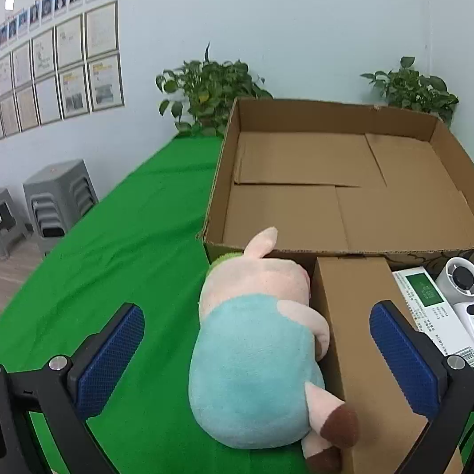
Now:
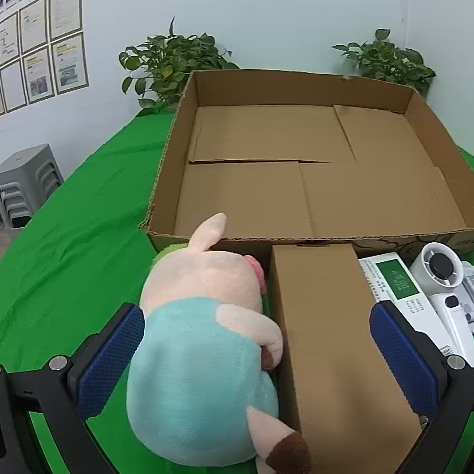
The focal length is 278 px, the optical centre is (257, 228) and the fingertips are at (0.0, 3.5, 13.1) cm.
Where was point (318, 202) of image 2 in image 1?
[351, 223]
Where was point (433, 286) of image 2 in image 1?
[456, 295]
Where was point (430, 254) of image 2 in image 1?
[453, 267]
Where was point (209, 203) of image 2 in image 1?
[255, 220]
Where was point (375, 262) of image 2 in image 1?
[405, 275]
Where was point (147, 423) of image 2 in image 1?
[209, 398]
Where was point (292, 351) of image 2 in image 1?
[337, 344]
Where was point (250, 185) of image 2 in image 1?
[290, 207]
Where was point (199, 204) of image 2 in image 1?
[245, 221]
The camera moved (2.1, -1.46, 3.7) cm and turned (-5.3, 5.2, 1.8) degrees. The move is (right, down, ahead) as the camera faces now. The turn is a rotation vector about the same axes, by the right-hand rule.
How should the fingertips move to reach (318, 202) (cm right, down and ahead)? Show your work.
Same point in image 1: (351, 223)
Lens distortion: small
Without the rotation = (351, 223) rotated by (5.3, -5.2, -1.8) degrees = (324, 195)
Shift in y = 195 - 202 = -7 px, too small to triangulate
Depth ~ 35.7 cm
Right of the camera ~ 8.0 cm
Down from the camera ~ -3.4 cm
Offset = (right, down, depth) - fingertips = (8.0, -3.4, 35.7) - (0.0, 3.5, 13.1) = (8.0, -6.9, 22.6) cm
Between the fingers? no
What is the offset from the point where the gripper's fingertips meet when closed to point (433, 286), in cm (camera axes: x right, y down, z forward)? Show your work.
Same point in image 1: (456, 295)
Lens distortion: too large to triangulate
Depth ~ 23.5 cm
Right of the camera ~ 17.8 cm
Down from the camera ~ 5.8 cm
Offset = (right, down, depth) - fingertips = (17.8, 5.8, 23.5) - (0.0, 3.5, 13.1) = (17.8, 2.3, 10.4) cm
Between the fingers? no
